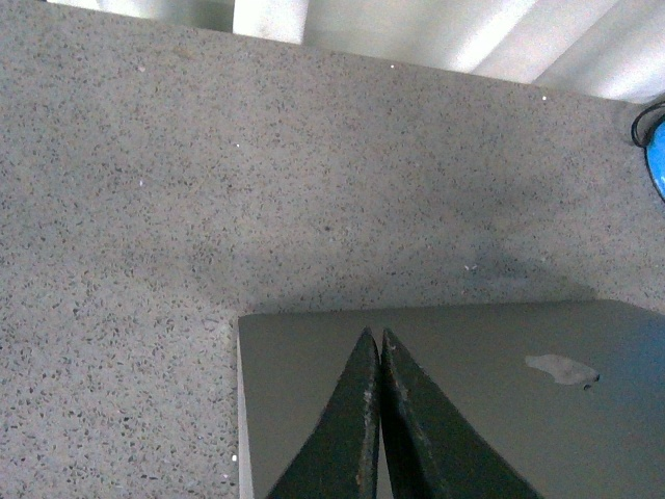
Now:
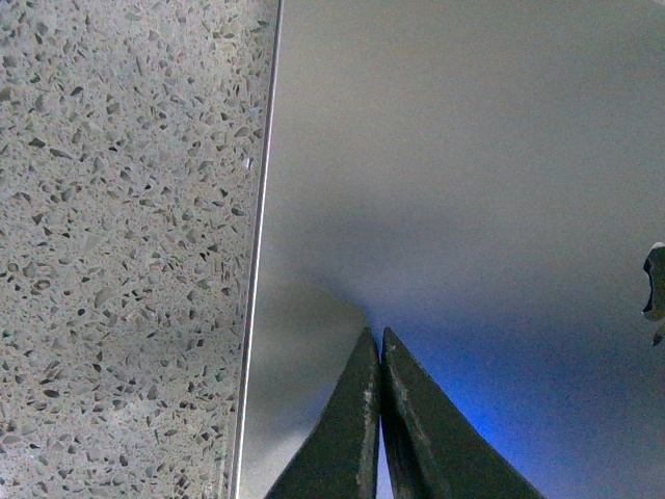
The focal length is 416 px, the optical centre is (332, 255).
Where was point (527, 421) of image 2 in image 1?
out of view
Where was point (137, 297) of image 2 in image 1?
out of view
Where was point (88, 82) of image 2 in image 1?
[163, 443]
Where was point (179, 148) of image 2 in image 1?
[203, 462]
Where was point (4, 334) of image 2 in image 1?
out of view
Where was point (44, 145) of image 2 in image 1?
[147, 477]
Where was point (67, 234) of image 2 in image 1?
out of view
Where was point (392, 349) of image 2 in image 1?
on the gripper
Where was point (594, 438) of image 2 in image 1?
out of view
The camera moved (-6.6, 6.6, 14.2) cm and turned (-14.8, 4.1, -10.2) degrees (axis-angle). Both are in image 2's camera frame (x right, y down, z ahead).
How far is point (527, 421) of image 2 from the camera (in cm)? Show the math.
Match in image 1: out of view, so can't triangulate
Depth ≈ 11.4 cm
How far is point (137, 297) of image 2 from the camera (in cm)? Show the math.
Match in image 1: out of view, so can't triangulate
Depth ≈ 10.2 cm
